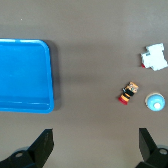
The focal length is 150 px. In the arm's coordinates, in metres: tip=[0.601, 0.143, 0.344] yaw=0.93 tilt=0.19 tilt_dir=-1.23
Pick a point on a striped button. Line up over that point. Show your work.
Striped button: at (128, 92)
Going straight down, the gripper lands at: (111, 68)
Error right in the picture ≈ 0.058 m
Error up in the picture ≈ -0.076 m
Picture right, in the arm's axes = (cos(yaw), sin(yaw)) = (cos(0.93), sin(0.93)) = (0.598, 0.802)
Picture up, in the arm's axes = (-sin(yaw), cos(yaw)) = (-0.802, 0.598)
Move = error right * picture right + error up * picture up = 0.058 * (0.598, 0.802) + (-0.076) * (-0.802, 0.598) = (0.096, 0.001) m
Target = tip + move = (0.601, 0.143) + (0.096, 0.001) = (0.697, 0.144) m
Length of the move = sqrt(0.096^2 + 0.001^2) = 0.096 m
Lined up before the move (within 0.02 m)? 0.096 >= 0.02, so no
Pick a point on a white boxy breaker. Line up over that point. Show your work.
White boxy breaker: at (155, 57)
Going straight down, the gripper lands at: (111, 68)
Error right in the picture ≈ 0.134 m
Error up in the picture ≈ 0.043 m
Picture right, in the arm's axes = (cos(yaw), sin(yaw)) = (cos(0.93), sin(0.93)) = (0.598, 0.802)
Picture up, in the arm's axes = (-sin(yaw), cos(yaw)) = (-0.802, 0.598)
Move = error right * picture right + error up * picture up = 0.134 * (0.598, 0.802) + 0.043 * (-0.802, 0.598) = (0.046, 0.133) m
Target = tip + move = (0.601, 0.143) + (0.046, 0.133) = (0.647, 0.276) m
Length of the move = sqrt(0.046^2 + 0.133^2) = 0.141 m
Lined up before the move (within 0.02 m)? 0.141 >= 0.02, so no
